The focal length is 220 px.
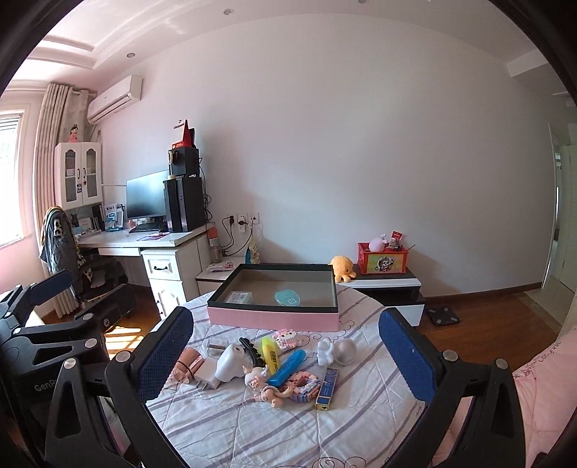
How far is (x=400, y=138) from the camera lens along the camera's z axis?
4.282 feet

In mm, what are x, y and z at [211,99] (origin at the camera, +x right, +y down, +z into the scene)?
(-573, -1166, 1414)

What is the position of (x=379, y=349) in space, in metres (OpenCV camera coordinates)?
(0.175, 0.188, 0.348)

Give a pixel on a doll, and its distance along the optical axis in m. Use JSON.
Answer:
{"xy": [267, 387], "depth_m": 0.260}

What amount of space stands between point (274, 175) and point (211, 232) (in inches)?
24.31

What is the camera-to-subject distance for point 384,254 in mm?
1339

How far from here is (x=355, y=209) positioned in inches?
58.75

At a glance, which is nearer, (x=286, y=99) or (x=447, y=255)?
(x=286, y=99)

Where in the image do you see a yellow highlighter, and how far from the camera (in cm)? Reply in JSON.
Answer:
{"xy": [271, 355], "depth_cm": 34.5}

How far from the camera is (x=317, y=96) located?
4.318 ft

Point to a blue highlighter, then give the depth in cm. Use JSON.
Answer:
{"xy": [287, 367], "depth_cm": 30.7}

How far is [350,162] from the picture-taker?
1.411 m

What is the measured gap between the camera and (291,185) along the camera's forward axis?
1513 millimetres

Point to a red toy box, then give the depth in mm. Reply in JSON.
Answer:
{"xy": [382, 257], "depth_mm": 1345}

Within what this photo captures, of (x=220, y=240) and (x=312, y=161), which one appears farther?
(x=220, y=240)

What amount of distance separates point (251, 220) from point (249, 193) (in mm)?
197

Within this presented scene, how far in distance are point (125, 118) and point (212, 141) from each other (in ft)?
3.896

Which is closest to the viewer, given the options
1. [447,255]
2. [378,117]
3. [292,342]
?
[292,342]

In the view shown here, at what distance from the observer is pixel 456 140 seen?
3.975ft

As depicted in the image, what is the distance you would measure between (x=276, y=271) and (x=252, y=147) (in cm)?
116.2

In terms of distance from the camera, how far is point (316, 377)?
0.942 ft

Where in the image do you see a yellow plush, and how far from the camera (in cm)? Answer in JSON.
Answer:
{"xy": [343, 268], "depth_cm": 131.4}
